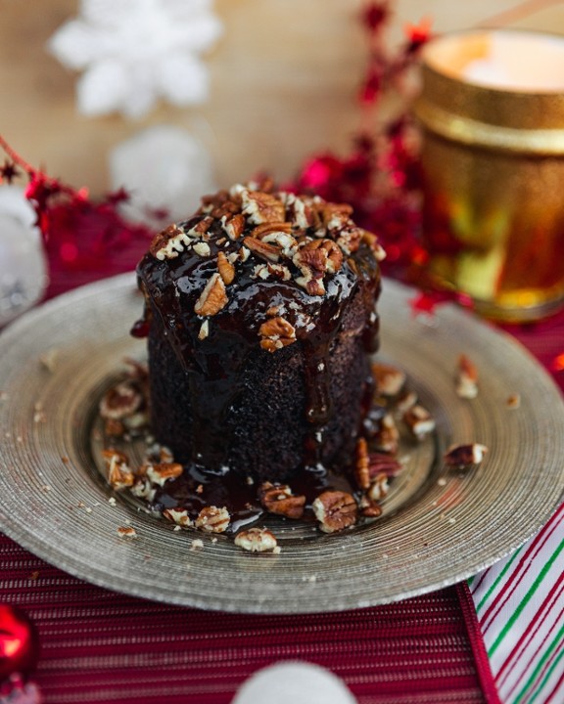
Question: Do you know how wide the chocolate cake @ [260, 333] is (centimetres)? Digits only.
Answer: 6.7

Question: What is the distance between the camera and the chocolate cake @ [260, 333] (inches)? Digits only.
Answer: 12.5

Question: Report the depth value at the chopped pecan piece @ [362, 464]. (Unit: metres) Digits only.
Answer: 0.347

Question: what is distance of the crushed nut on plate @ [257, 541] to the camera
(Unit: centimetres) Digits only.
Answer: 31.2

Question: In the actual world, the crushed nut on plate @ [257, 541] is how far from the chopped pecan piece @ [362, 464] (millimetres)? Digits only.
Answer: 49

